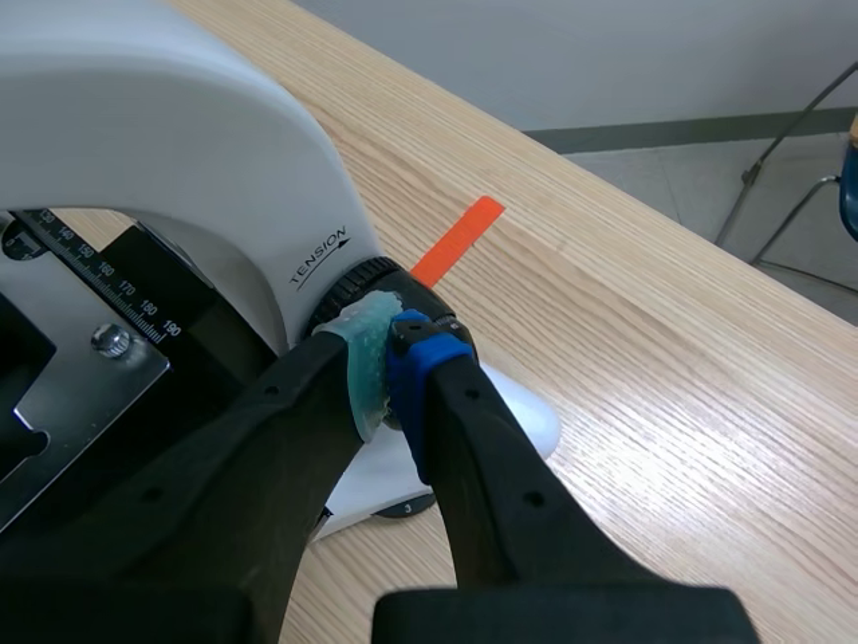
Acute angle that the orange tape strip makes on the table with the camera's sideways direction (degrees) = 50
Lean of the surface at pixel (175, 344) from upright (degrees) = 71
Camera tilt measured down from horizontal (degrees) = 65
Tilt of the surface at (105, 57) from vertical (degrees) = 29
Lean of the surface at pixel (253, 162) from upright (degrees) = 5
